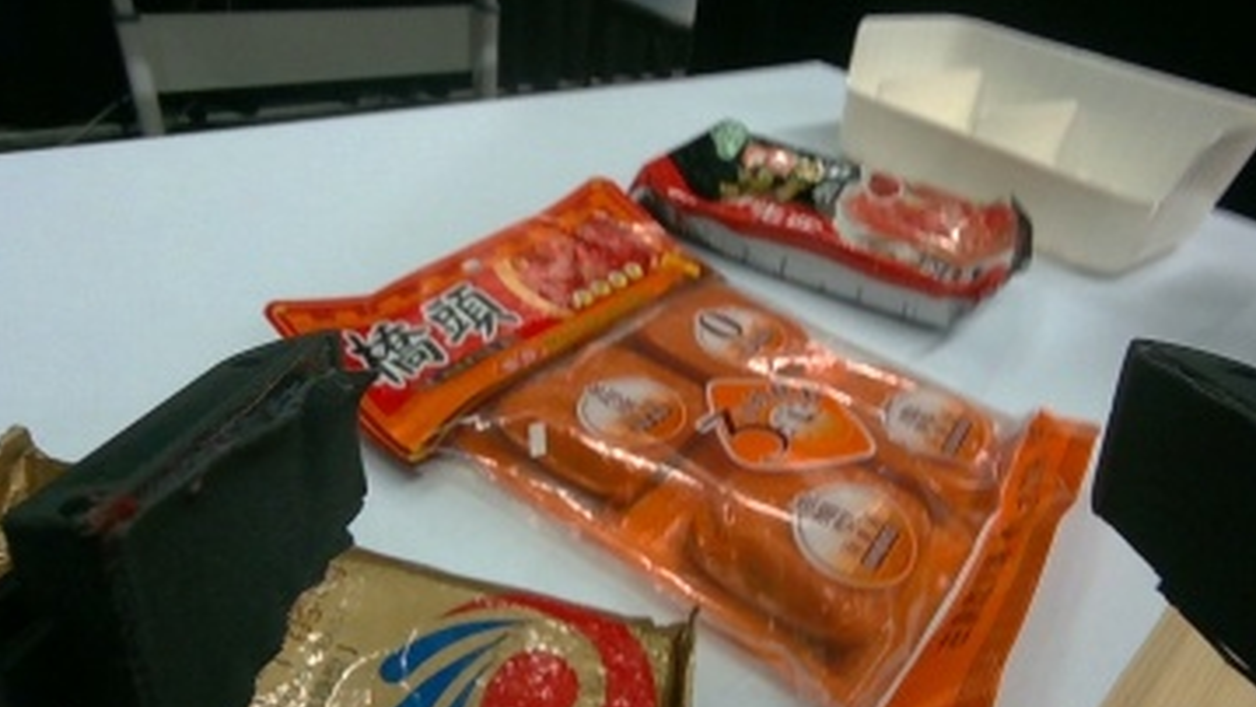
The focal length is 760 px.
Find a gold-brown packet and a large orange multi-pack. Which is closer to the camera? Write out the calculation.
Gold-brown packet: at (435, 659), depth ≈ 16.3 cm
Large orange multi-pack: at (827, 498), depth ≈ 22.1 cm
Compare the depths: 16.3 < 22.1
Answer: gold-brown packet
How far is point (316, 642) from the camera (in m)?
0.162
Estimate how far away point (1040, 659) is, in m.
0.217
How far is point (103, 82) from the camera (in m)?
1.768
